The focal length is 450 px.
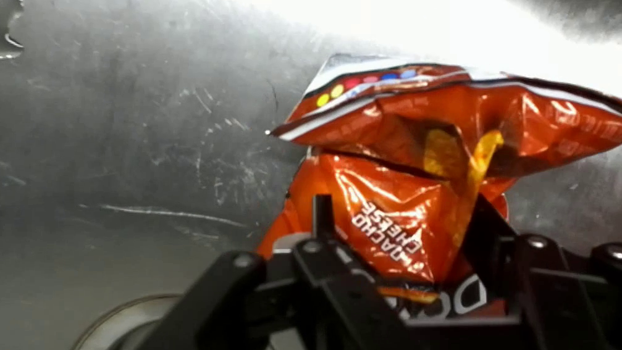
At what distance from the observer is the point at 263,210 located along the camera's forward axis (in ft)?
0.699

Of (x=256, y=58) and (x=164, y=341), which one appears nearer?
(x=164, y=341)

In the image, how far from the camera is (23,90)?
0.202 m

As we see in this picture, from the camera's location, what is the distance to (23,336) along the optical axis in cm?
21.6

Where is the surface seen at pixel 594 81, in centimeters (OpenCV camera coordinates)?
(12.4, -4.1, 19.8)

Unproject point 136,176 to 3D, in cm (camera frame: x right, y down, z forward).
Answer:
(-8.0, 0.1, 20.9)

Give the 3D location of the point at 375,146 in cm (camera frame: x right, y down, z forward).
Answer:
(2.2, -1.0, 15.4)

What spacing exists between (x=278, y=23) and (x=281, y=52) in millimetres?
13

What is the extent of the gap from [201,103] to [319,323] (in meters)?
0.133

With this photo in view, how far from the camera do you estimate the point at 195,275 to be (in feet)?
0.707

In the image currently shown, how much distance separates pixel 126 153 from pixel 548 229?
194 mm

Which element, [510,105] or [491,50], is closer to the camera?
[510,105]

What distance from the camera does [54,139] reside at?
206 mm

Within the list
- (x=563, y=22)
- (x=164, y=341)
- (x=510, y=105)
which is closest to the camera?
(x=164, y=341)

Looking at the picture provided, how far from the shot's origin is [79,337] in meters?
0.218

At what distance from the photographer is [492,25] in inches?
7.88

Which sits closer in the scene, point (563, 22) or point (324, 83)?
point (324, 83)

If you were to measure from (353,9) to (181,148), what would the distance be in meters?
0.100

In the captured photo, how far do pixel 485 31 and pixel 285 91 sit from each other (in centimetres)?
9.3

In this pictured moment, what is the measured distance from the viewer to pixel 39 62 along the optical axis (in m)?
0.201

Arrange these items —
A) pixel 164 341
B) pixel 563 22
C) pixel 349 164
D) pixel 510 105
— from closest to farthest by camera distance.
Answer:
1. pixel 164 341
2. pixel 510 105
3. pixel 349 164
4. pixel 563 22

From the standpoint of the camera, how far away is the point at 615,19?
196mm

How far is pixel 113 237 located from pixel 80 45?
0.289ft
